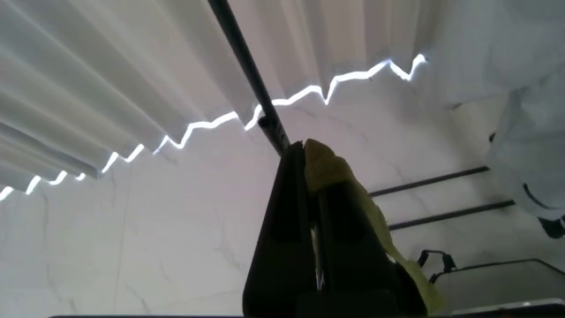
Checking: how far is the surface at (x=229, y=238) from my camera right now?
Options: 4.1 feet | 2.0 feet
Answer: 4.1 feet
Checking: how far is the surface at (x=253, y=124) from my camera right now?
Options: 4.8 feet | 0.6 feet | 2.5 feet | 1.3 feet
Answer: 4.8 feet
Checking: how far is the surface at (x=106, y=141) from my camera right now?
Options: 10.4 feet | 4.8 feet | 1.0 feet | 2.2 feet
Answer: 4.8 feet
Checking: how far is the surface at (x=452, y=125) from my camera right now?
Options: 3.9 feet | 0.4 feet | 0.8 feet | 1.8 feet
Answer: 3.9 feet
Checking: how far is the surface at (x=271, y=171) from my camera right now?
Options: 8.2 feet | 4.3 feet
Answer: 4.3 feet
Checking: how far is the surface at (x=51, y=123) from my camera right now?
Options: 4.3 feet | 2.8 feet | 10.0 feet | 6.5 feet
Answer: 4.3 feet
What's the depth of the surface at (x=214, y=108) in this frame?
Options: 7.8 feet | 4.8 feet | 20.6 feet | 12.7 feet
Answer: 4.8 feet
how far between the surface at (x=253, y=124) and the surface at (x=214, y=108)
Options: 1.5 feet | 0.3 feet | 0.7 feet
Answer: 0.7 feet
